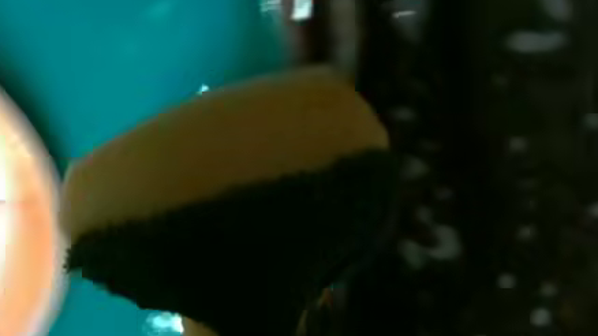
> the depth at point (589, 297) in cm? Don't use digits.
Twenty centimetres.
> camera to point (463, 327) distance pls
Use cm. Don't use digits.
Twenty-one centimetres.
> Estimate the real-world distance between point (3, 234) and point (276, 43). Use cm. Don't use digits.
Fourteen centimetres.
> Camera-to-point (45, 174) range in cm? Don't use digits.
Eighteen centimetres.
